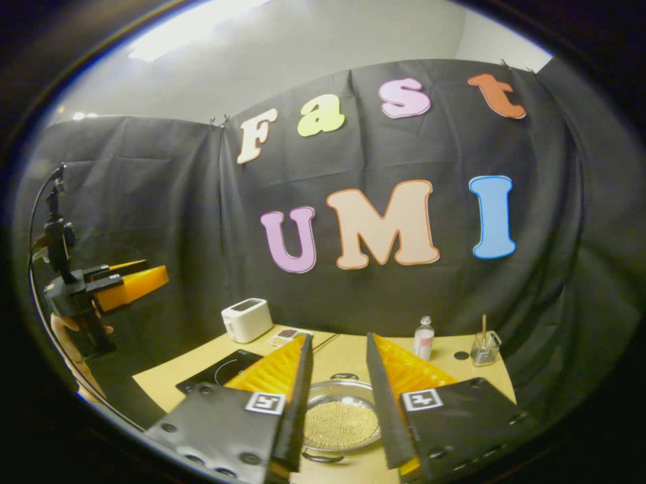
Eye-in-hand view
Input: From the point at 392,126, how far is the table at pixel 341,359? Round it.
Output: 0.95 m
Input: Does the camera see the point at 200,205 at a greater distance than the table at pixel 341,359? Reply YES or NO.
Output: YES
Input: Would you say the point at 286,89 is behind the point at 425,140, depth-wise, from the camera's view? Reply YES or NO.
Output: YES
Input: whats closer to the camera the point at 392,126 or the point at 486,212
Output: the point at 486,212
Input: The point at 379,268 is how far from the camera? Round it.
Output: 0.73 m
Input: What's the spatial distance between the point at 379,268 and the point at 329,263? Round it.
Output: 0.20 m
Input: Please report the distance between the lens and the point at 329,263. Round it.
Output: 0.82 m
